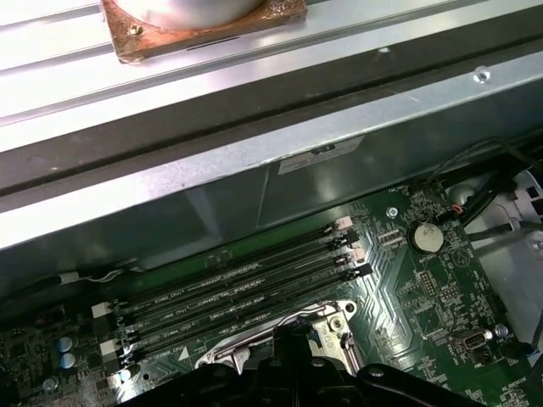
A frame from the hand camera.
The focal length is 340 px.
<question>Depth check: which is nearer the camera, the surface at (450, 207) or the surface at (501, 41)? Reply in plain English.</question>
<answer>I'd say the surface at (501, 41).</answer>
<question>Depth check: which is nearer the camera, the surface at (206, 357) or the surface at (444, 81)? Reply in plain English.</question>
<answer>I'd say the surface at (444, 81).</answer>
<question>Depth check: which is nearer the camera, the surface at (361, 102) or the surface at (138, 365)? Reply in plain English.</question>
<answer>I'd say the surface at (361, 102).</answer>
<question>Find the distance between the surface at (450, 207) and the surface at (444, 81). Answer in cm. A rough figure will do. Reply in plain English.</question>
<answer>It's about 18 cm.</answer>
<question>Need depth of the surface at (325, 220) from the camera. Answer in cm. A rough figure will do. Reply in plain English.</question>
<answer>I'd say 22 cm.</answer>
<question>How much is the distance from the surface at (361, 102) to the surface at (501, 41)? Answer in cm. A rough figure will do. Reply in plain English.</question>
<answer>It comes to 4 cm.</answer>
